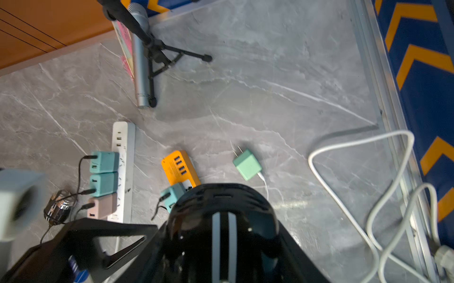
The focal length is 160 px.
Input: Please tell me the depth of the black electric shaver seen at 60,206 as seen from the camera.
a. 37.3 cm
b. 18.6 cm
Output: a
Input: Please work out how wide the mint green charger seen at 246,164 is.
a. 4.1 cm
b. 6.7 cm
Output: a
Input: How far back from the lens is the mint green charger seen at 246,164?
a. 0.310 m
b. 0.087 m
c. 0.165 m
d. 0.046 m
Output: a
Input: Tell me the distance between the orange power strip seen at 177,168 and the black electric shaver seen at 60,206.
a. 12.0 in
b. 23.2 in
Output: a
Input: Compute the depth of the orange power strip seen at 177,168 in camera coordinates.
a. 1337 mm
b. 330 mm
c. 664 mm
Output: b
